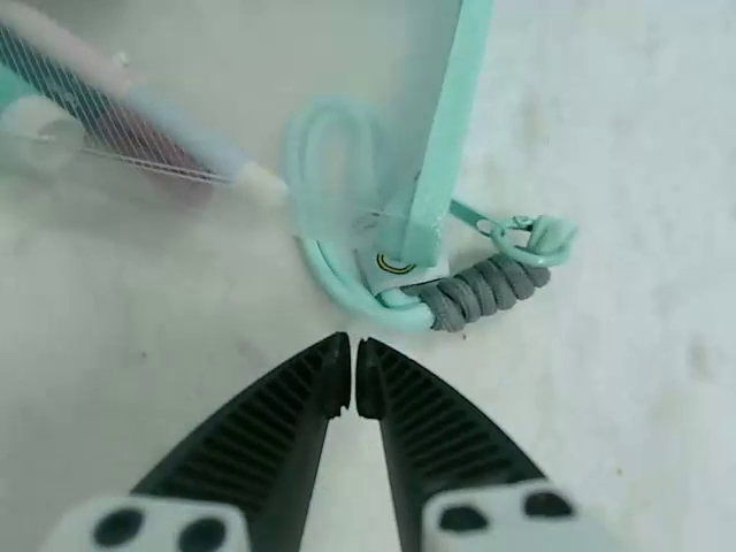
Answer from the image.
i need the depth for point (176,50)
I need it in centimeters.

19.3

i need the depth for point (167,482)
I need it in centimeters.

8.2

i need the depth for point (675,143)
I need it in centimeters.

18.3

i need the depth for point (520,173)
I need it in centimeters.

18.0

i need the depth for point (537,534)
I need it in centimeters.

7.1

